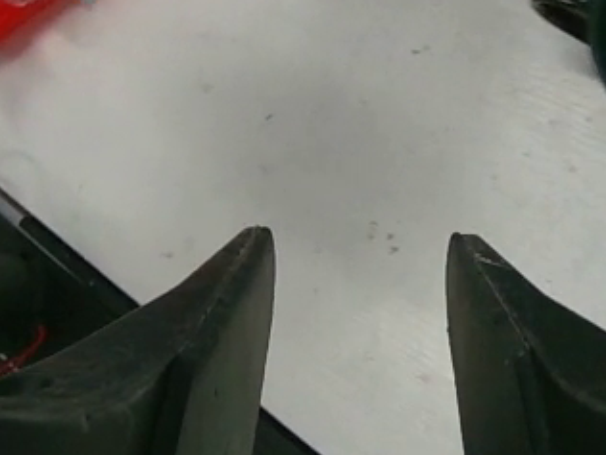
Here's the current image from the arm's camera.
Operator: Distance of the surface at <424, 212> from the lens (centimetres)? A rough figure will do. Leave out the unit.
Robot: 39
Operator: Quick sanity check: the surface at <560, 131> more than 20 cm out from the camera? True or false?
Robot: True
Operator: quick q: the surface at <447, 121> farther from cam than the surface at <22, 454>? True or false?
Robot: True
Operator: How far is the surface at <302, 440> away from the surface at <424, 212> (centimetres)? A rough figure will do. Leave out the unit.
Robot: 14
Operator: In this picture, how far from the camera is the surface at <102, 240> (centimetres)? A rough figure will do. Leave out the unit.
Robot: 51
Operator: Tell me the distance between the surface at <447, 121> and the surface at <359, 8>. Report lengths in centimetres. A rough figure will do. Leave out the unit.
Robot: 9
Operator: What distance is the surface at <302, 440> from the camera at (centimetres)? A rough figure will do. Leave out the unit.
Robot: 42
